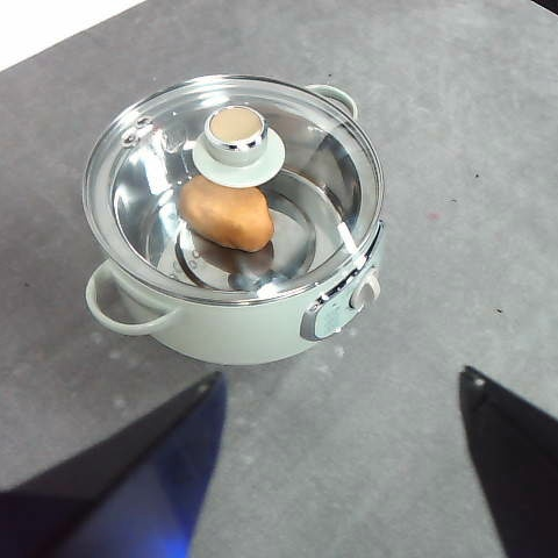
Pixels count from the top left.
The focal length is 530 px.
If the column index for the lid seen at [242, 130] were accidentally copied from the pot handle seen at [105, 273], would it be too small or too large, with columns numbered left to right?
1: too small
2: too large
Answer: 1
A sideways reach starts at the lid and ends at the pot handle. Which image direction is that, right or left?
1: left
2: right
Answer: 1
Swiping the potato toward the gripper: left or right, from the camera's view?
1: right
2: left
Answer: 1
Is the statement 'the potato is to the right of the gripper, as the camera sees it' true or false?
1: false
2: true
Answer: 1
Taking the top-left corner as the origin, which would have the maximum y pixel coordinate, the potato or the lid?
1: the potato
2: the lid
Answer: 1
